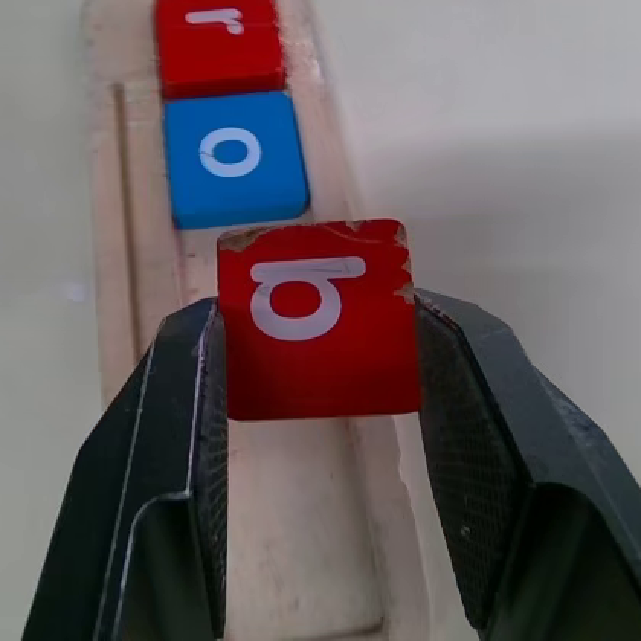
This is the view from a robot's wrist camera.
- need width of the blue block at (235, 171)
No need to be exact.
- Around 32 millimetres.
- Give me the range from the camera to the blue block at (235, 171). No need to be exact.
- Around 144 millimetres.
